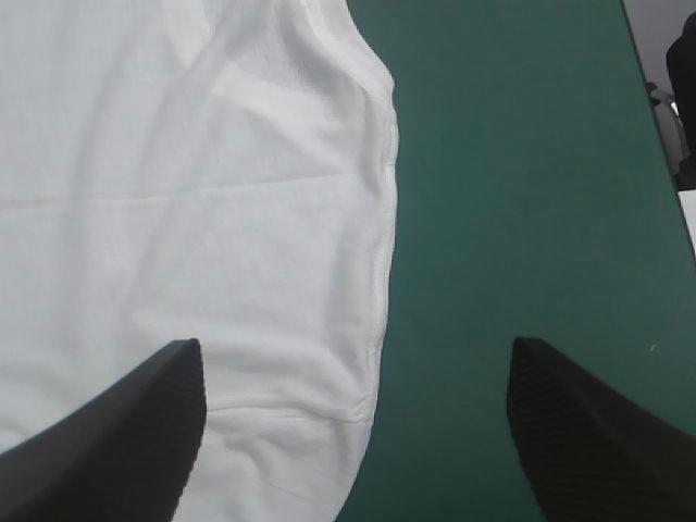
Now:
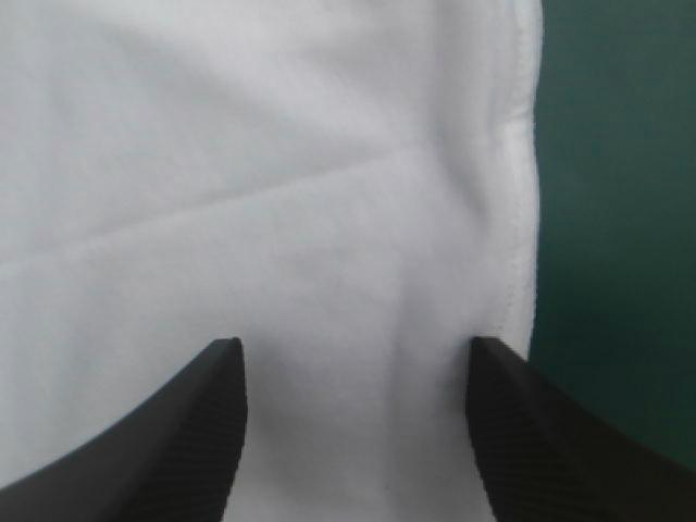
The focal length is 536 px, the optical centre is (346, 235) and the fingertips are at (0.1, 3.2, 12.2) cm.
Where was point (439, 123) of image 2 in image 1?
[363, 161]
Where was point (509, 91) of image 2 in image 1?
[387, 155]
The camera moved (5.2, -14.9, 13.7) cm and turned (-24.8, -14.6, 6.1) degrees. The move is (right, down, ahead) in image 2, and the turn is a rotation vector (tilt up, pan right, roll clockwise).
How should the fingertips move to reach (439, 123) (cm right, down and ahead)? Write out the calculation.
In image 1: (363, 161)
Lens distortion: small
Without the rotation = (363, 161) rotated by (24.8, 14.6, -6.1) degrees = (498, -130)
Parallax in y = -130 - 123 = -253 px
Pixels from centre = -130 - 235 = -365 px
Depth = (focal length · move down - pixels from centre · move ahead) / parallax = (536 · (-14.9) - (-365) · 13.7) / (-253) = (-7986.4 - (-5000.5)) / (-253) = -2985.9 / (-253) = 11.8 cm
Right of the camera = (x - centre x) · depth / focal length = (439 - 346) · 11.8 / 536 = 2.0 cm
Down from the camera = (y - centre y) · depth / focal length = (123 - 235) · 11.8 / 536 = -2.5 cm
Offset = (right, down, depth) - fingertips = (2.0, -2.5, 11.8) - (0.1, 3.2, 12.2) = (1.9, -5.7, -0.4) cm
Is that point where the fingertips would close? no
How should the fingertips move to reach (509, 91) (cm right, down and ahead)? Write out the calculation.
In image 1: (387, 155)
Lens distortion: small
Without the rotation = (387, 155) rotated by (24.8, 14.6, -6.1) degrees = (529, -146)
Parallax in y = -146 - 91 = -237 px
Pixels from centre = -146 - 235 = -381 px
Depth = (focal length · move down - pixels from centre · move ahead) / parallax = (536 · (-14.9) - (-381) · 13.7) / (-237) = (-7986.4 - (-5219.7)) / (-237) = -2766.7 / (-237) = 11.7 cm
Right of the camera = (x - centre x) · depth / focal length = (509 - 346) · 11.7 / 536 = 3.6 cm
Down from the camera = (y - centre y) · depth / focal length = (91 - 235) · 11.7 / 536 = -3.1 cm
Offset = (right, down, depth) - fingertips = (3.6, -3.1, 11.7) - (0.1, 3.2, 12.2) = (3.5, -6.3, -0.5) cm
Is that point where the fingertips would close? no
